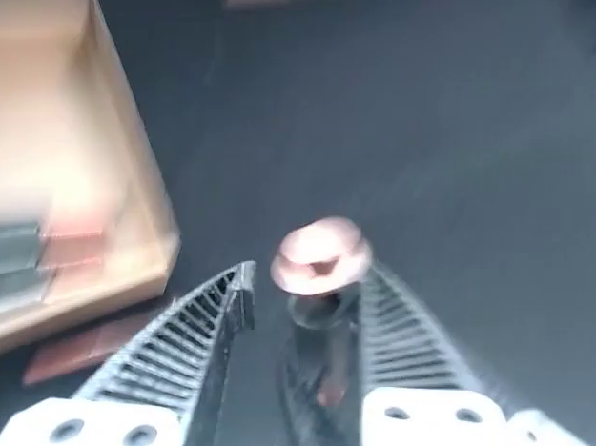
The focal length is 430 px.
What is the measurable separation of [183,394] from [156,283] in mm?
157

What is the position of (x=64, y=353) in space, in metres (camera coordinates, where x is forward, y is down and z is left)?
(0.210, 0.063, 0.113)

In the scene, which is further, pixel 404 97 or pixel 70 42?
pixel 404 97

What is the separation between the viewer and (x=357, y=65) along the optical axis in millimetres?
307

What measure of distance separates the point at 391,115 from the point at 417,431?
261mm

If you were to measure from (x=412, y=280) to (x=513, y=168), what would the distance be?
127 mm

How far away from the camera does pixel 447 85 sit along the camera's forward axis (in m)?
0.33

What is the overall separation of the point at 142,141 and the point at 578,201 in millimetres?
318

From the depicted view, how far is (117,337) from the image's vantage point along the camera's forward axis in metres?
0.22

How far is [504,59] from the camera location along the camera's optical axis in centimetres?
35.5

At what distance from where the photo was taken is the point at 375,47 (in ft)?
1.04

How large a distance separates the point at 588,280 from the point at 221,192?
0.889ft

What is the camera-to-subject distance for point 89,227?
222mm

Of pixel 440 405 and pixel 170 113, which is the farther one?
pixel 170 113

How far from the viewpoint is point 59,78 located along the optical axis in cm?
23.6

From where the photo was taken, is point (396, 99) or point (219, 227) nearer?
point (219, 227)

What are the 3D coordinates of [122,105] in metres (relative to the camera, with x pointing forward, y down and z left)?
(0.245, -0.067, 0.100)

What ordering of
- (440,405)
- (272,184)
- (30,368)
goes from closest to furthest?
(440,405) → (30,368) → (272,184)

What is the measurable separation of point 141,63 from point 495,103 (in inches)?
10.19

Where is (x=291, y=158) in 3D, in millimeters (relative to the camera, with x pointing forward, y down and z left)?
(271, -40, 4)

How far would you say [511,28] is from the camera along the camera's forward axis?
1.206 feet

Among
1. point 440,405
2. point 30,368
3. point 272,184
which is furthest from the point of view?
point 272,184

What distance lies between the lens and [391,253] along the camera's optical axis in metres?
0.28
